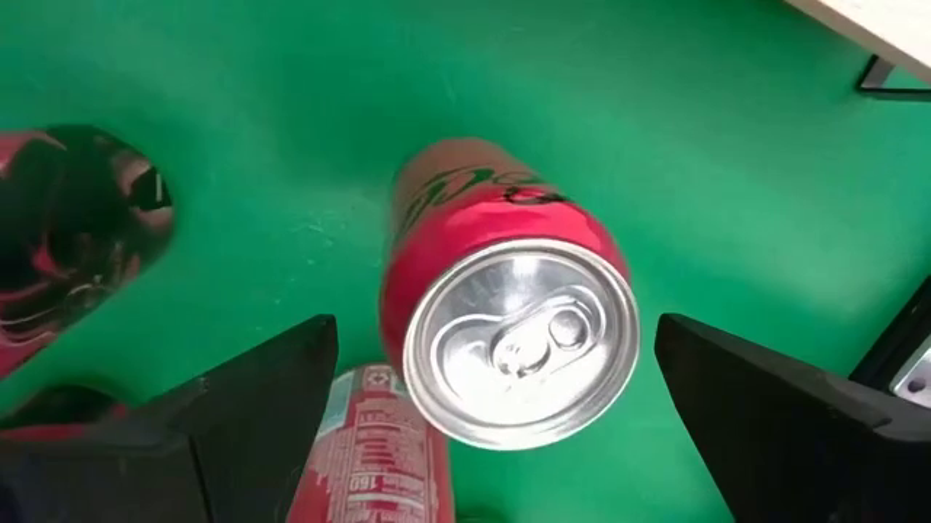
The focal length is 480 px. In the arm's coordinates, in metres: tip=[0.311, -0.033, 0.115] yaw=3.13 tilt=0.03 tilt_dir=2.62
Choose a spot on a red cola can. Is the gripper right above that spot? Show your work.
Red cola can: at (520, 342)
Spot straight below the gripper: (508, 339)
Offset right in the image ≈ 0.002 m
Offset up in the image ≈ 0.002 m
Image right, in the arm's axes = (cos(yaw), sin(yaw)) = (cos(3.13), sin(3.13)) = (-1.000, 0.012)
Image up, in the arm's axes = (-sin(yaw), cos(yaw)) = (-0.012, -1.000)
Move = offset right · image right + offset up · image up = 0.002 · (-1.000, 0.012) + 0.002 · (-0.012, -1.000) = (-0.002, -0.002) m
New position = tip + move = (0.311, -0.033) + (-0.002, -0.002) = (0.309, -0.035) m
Distance to move = √((-0.002)² + (-0.002)²) = 0.003 m
Lined up (within 0.02 m)? 0.003 < 0.02, so yes
